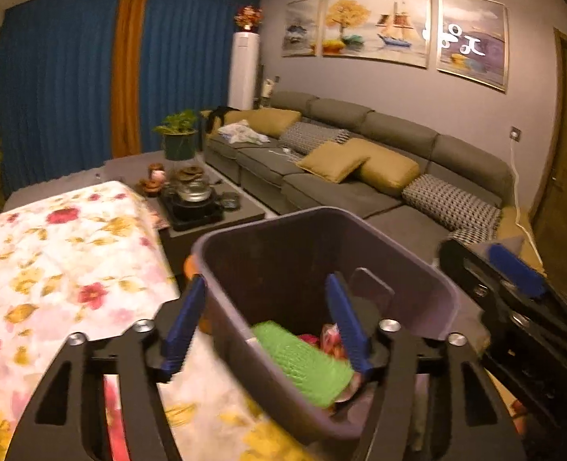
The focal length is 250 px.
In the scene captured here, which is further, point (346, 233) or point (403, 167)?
point (403, 167)

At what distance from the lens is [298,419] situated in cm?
12.5

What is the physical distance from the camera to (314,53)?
7.187ft

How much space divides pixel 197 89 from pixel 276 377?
133.73 inches

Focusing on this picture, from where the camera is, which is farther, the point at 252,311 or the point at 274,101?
the point at 274,101

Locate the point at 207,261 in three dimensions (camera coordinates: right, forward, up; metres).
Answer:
(-0.074, 0.233, -0.030)

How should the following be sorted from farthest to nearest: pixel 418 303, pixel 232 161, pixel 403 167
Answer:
pixel 232 161
pixel 403 167
pixel 418 303

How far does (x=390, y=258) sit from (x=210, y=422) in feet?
0.907

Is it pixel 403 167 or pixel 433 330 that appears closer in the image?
pixel 433 330

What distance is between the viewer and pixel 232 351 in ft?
0.557

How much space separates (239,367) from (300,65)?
3.027 m

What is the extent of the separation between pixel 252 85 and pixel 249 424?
3417 mm

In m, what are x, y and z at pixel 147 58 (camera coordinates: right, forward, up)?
(-1.598, 2.068, 2.046)

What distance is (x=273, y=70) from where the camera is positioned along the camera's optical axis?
2771 millimetres

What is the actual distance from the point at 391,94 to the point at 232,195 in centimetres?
167.8

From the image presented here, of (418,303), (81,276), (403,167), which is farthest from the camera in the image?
(403,167)

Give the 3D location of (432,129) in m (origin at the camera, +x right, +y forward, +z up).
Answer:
(1.202, 1.577, 0.778)

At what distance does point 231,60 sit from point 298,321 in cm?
347.2

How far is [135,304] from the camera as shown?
0.211 m

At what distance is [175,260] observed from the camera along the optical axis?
88.4 cm

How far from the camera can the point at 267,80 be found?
9.448ft

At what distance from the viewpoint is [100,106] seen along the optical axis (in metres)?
2.004

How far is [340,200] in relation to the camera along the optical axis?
137.8 centimetres
